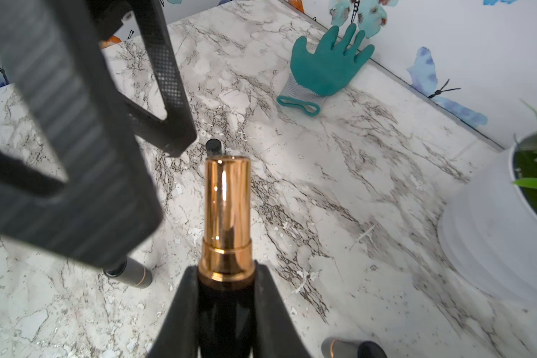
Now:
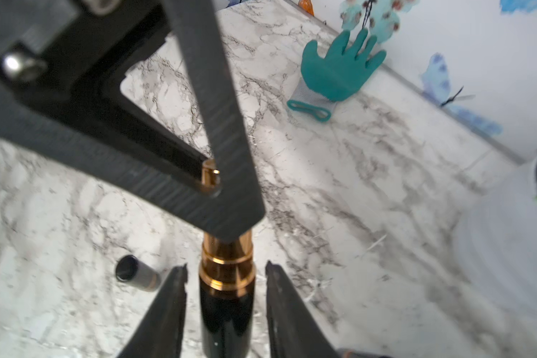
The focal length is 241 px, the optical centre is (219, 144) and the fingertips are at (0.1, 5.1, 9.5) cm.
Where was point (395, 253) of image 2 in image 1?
[383, 243]
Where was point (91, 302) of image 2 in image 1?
[83, 300]
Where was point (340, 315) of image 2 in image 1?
[328, 305]
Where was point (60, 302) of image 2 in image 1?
[52, 301]
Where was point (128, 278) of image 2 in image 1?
[116, 274]
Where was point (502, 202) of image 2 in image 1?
[483, 189]
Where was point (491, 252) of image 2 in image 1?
[473, 238]
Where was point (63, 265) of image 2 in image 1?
[54, 264]
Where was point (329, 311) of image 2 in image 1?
[318, 302]
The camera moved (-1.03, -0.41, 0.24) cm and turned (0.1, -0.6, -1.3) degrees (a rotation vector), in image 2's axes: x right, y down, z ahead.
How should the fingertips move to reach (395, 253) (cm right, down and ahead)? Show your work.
Same point in image 1: (383, 243)
Lens distortion: small, but non-square pixels can throw off triangulation
Depth by eye ~ 26.3 cm
Right of the camera ~ 19.3 cm
Down from the camera ~ 11.1 cm
From the fingertips = (right, down, depth) - fingertips = (19.3, 11.1, 26.3) - (0.1, 5.1, 9.5) = (19.2, 6.0, 16.8) cm
Between the fingers? no
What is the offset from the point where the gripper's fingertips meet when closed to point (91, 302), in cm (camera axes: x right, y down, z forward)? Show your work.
Same point in image 1: (83, 300)
Lens distortion: small
Corrected for the turn = (83, 300) rotated by (-0.1, 0.6, 1.3) degrees = (83, 297)
Disparity in x = 83 - 91 = -8 px, too small to triangulate
Depth by eye ~ 24.9 cm
Right of the camera ~ -13.3 cm
Down from the camera ~ 15.3 cm
From the fingertips = (right, down, depth) - fingertips = (-13.3, 15.3, 24.9) - (0.1, 5.1, 9.5) = (-13.4, 10.2, 15.4) cm
Between the fingers? no
